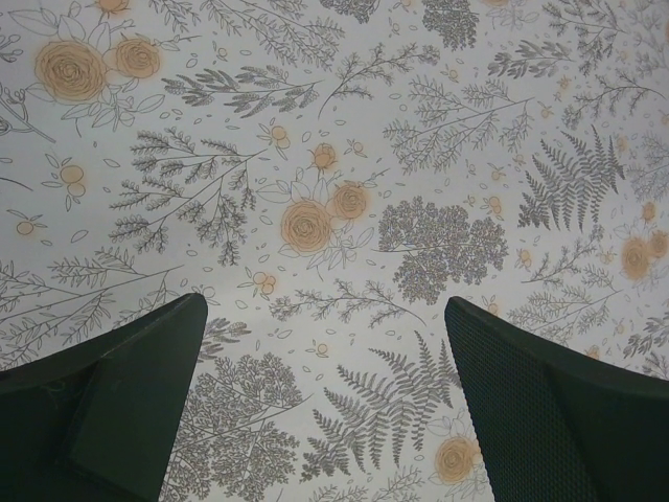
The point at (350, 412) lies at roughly 13 in from the camera.
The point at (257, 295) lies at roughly 12 in from the camera.
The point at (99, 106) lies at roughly 10 in from the camera.
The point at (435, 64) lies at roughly 14 in from the camera.
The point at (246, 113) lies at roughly 12 in from the camera.
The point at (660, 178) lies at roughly 18 in from the camera.
